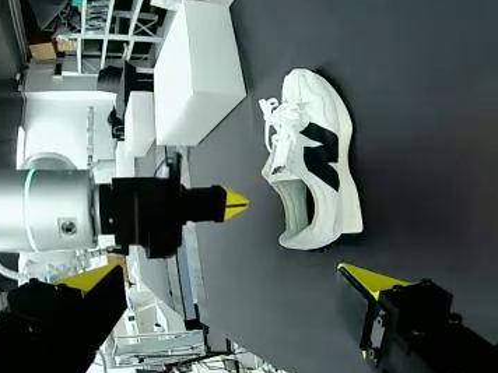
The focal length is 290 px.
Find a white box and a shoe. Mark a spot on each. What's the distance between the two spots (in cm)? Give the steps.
White box: pixel (199, 80), depth ≈ 65.4 cm
Shoe: pixel (308, 164), depth ≈ 39.3 cm
Offset across the image ≈ 26.1 cm
Depth offset = 65.4 - 39.3 = 26.1 cm
Straight-line distance = √(offset across the image² + depth offset²) = √(26.1² + 26.1²) = 36.9 cm
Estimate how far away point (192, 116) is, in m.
0.772
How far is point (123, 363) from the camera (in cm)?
165.8
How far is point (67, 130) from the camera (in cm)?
439.8
